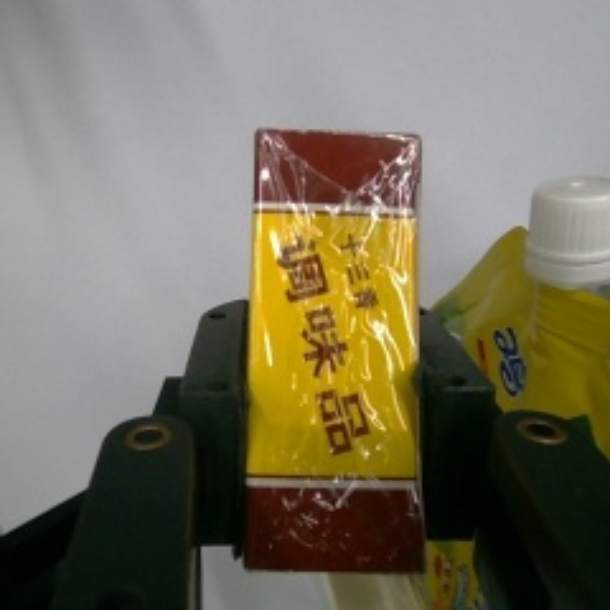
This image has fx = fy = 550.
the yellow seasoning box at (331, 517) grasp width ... 1.0 in
